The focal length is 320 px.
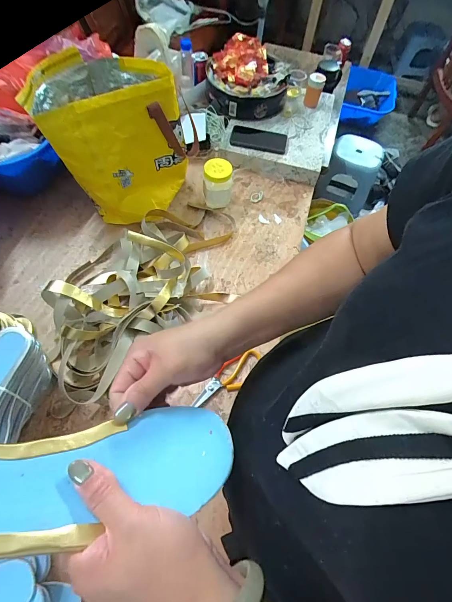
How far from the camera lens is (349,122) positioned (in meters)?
2.131

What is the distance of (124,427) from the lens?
261 mm

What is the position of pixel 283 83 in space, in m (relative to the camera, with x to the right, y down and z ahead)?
(0.173, -0.658, 0.952)

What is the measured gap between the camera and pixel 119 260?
0.747 m

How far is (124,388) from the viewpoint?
0.917ft

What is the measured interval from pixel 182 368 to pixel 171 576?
136 millimetres

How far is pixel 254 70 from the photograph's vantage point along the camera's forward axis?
0.977 metres

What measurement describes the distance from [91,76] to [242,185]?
440mm

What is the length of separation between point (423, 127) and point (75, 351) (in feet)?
8.893

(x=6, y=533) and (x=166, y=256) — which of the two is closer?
(x=6, y=533)

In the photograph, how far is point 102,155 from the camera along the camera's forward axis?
656mm

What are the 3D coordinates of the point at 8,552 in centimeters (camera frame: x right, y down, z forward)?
(-12.6, 14.6, 18.3)

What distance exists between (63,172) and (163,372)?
697 millimetres

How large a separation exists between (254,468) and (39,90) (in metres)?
0.808

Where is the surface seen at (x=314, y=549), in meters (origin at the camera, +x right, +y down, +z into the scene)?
(0.048, 0.136, 0.173)

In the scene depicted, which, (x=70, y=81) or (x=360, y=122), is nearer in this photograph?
(x=70, y=81)

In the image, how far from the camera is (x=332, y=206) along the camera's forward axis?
1.484 m

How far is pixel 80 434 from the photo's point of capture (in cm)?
24.2

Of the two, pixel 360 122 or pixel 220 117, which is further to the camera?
pixel 360 122

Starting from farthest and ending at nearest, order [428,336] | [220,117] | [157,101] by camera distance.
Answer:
[220,117] > [157,101] > [428,336]

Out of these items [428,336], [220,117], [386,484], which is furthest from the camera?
[220,117]

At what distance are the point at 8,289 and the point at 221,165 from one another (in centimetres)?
58.2

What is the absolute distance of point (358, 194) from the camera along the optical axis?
1854 mm
